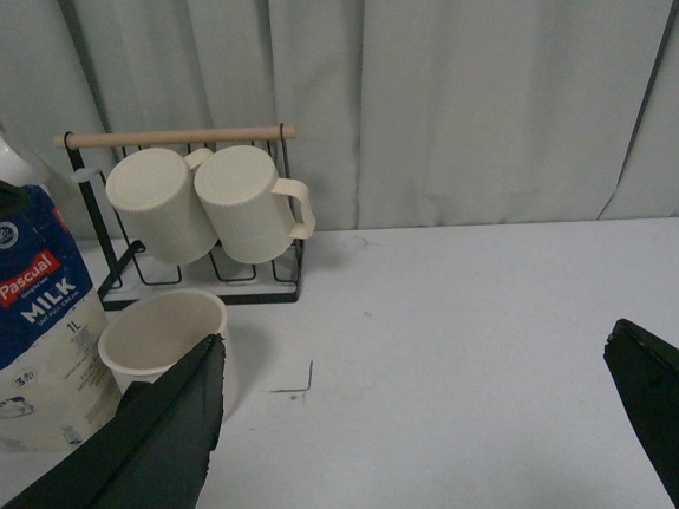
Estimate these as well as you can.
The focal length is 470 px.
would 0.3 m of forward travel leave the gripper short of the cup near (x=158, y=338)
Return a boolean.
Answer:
False
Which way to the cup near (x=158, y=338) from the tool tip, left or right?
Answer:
Left
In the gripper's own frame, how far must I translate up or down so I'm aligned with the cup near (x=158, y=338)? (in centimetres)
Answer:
Down: 21.1 cm
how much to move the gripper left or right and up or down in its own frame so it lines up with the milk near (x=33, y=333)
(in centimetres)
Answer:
Left: 21.7 cm and down: 13.7 cm
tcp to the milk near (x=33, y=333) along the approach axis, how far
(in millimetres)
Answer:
150 mm
